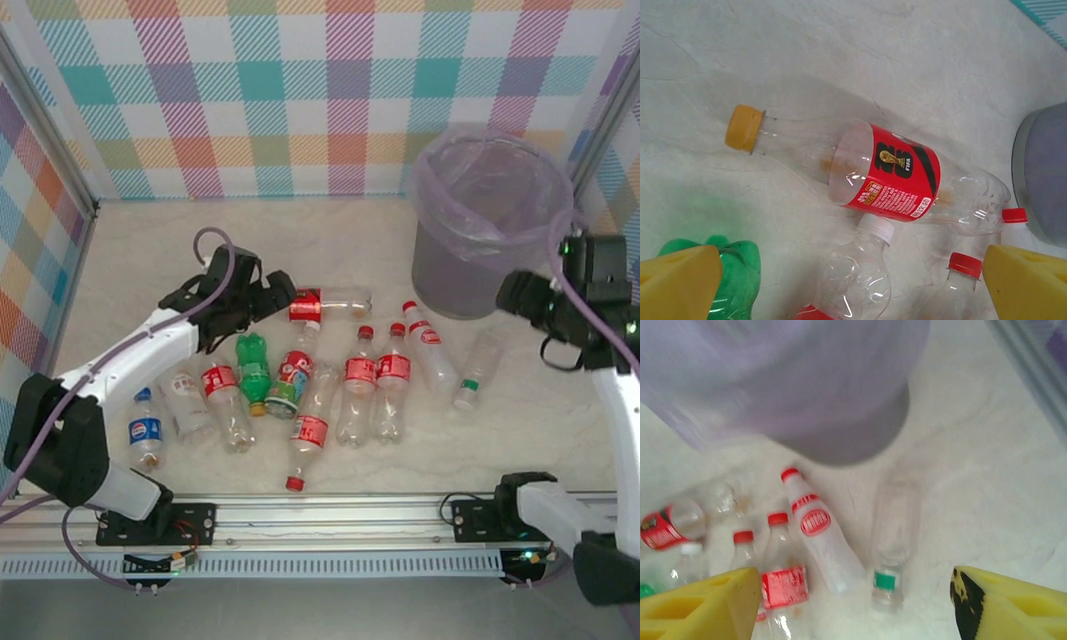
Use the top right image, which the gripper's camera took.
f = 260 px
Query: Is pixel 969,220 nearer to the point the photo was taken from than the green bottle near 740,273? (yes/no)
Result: No.
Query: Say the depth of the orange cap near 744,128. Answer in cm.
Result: 16.6cm.
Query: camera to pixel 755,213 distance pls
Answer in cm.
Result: 20.6cm.
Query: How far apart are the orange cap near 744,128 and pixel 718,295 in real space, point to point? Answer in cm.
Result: 9.8cm.
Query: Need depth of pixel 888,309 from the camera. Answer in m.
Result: 0.253m.
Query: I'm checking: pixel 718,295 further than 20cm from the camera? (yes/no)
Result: No.
